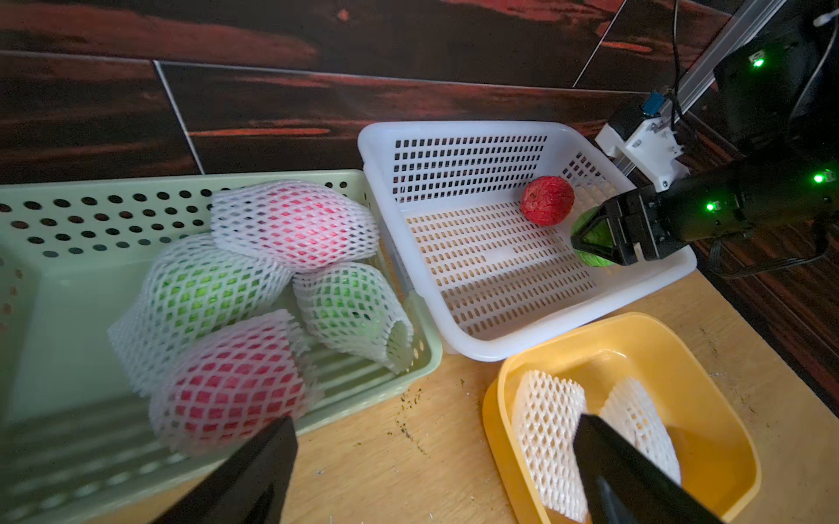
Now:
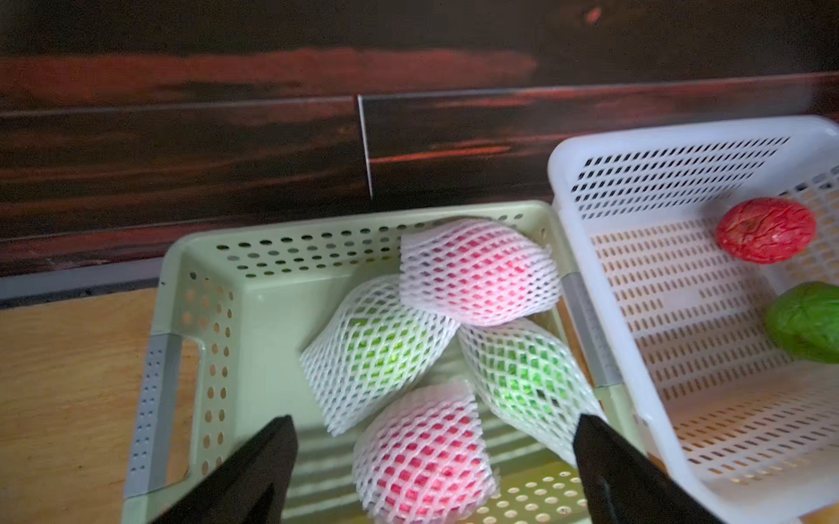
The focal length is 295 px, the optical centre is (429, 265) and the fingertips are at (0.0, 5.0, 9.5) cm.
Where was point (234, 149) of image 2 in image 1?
[19, 106]
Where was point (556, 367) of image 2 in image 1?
[363, 281]
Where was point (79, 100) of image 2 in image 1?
out of view
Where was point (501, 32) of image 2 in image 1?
[271, 16]
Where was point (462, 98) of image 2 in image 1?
[261, 74]
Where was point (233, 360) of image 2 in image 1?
[15, 340]
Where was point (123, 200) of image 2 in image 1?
out of view
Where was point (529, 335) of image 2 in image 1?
[345, 265]
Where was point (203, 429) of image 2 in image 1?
out of view
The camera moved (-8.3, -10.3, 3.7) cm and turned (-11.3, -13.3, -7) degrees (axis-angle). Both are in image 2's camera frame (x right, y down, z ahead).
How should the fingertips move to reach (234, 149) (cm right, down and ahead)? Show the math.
Match in image 1: (19, 106)
Lens distortion: small
With the camera's turn undone = (19, 106) rotated by (11.3, 13.3, 7) degrees = (158, 32)
Parallax in y = 32 - 149 = -117 px
Pixels from centre = 32 - 265 = -233 px
Depth = (focal length × move down - pixels from centre × move ahead) / parallax = (295 × (-10.3) - (-233) × 3.7) / (-117) = (-3038.5 - (-862.1)) / (-117) = -2176.4 / (-117) = 18.6 cm
Right of the camera ≈ -12.4 cm
Down from the camera ≈ -6.9 cm
Offset = (right, down, depth) - fingertips = (-12.4, -6.9, 18.6) - (0.0, 5.0, 9.5) = (-12.4, -11.9, 9.1) cm
Between the fingers? no
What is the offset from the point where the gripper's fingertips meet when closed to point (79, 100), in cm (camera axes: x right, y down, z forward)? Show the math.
Match in image 1: out of view, so can't triangulate
Estimated depth ≈ 14.6 cm
Right of the camera ≈ -17.4 cm
Down from the camera ≈ -7.7 cm
Offset = (right, down, depth) - fingertips = (-17.4, -7.7, 14.6) - (0.0, 5.0, 9.5) = (-17.4, -12.7, 5.1) cm
Between the fingers? no
